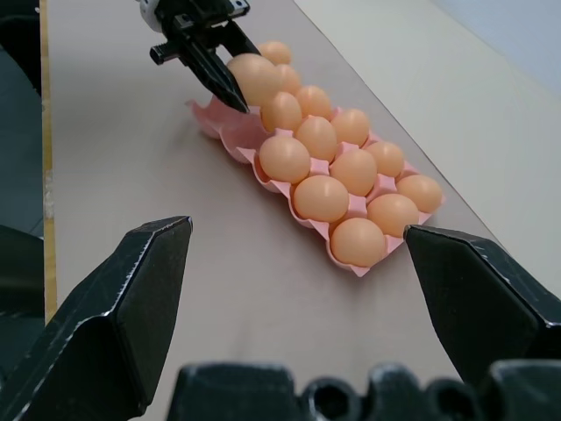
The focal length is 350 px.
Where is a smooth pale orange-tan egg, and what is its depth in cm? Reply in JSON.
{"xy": [357, 239], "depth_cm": 25.8}
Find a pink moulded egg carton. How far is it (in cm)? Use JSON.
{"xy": [240, 131], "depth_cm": 33.0}
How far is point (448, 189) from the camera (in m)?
0.374
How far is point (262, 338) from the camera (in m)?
0.228
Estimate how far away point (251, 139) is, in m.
0.330
